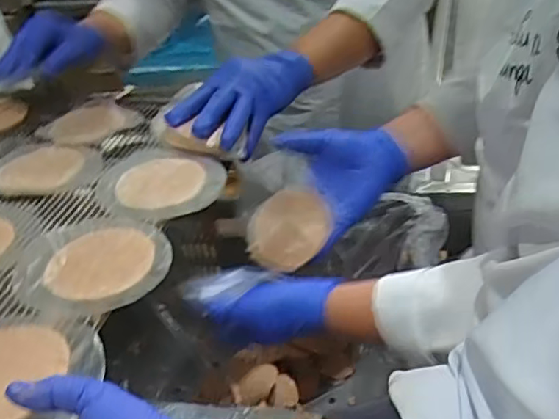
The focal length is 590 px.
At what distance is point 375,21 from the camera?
0.786 m

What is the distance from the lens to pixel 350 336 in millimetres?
522

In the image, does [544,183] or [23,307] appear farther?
[23,307]

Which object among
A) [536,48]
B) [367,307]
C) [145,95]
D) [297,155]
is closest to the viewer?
[536,48]

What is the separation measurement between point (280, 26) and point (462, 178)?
35.1cm

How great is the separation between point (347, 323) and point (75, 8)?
5.690 feet

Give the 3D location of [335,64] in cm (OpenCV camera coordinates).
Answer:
(7.7, -20.0, 81.8)

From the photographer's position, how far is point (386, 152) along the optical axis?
630 mm

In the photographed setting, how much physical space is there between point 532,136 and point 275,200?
29.8 centimetres

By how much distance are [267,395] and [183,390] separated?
0.702 ft

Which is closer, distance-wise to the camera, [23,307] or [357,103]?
[23,307]

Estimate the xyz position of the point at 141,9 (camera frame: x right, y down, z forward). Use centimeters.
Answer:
(-21.4, -31.0, 92.3)

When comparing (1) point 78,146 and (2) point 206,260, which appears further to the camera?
(2) point 206,260

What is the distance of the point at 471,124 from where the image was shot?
2.086 ft

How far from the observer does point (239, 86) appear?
65.9 centimetres

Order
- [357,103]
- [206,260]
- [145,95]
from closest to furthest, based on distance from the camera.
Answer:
[206,260] < [357,103] < [145,95]

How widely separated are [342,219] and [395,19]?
329 millimetres

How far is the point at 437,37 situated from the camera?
1.293m

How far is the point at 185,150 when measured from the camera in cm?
61.3

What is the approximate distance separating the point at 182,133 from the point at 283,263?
0.555 ft

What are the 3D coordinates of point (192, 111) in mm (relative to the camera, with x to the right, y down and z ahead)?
(-94, -106, 643)

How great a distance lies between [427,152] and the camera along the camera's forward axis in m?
0.641

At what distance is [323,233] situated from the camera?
0.602m
